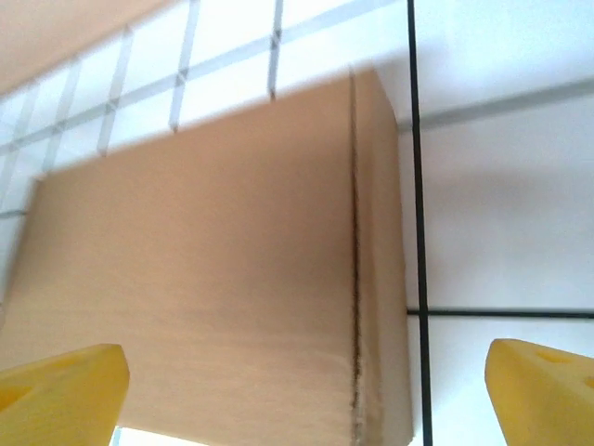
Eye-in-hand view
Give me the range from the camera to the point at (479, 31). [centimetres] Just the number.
19.9

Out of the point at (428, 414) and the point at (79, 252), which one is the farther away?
point at (79, 252)

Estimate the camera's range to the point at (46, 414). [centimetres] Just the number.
6.6

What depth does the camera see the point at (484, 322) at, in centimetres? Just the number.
15.9

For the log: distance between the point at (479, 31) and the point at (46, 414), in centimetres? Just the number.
24.3

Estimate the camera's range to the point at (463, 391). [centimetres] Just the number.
15.5

